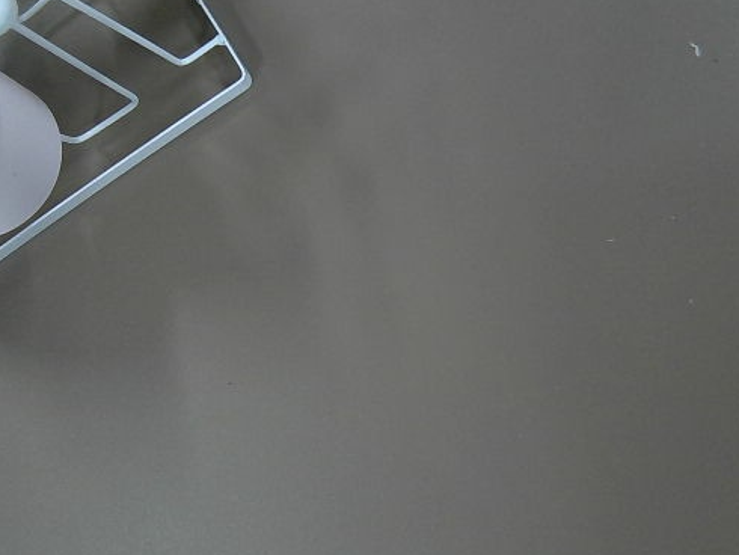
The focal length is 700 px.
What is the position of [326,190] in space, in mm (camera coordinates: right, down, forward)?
(-23, -47, 375)

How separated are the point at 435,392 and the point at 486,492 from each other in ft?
0.188

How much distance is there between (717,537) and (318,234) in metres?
0.253

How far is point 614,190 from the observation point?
1.195 ft

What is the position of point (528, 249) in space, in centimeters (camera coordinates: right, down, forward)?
(8.2, -1.5, 36.8)

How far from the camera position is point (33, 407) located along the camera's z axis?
1.278 feet

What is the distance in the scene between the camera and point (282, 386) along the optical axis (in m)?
0.379

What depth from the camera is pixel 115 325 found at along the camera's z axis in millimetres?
385

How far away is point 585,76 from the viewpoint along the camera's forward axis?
1.196 ft

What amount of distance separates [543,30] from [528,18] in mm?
10

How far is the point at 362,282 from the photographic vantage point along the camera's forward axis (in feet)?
1.229

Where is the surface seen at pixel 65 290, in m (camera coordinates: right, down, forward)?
(-0.171, 0.007, 0.387)

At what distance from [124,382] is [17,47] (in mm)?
200

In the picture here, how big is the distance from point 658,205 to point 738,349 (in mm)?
81

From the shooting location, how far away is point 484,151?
0.369 meters

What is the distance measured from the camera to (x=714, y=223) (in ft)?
1.185

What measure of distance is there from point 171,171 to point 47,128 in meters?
0.089

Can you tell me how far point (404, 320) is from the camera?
373mm
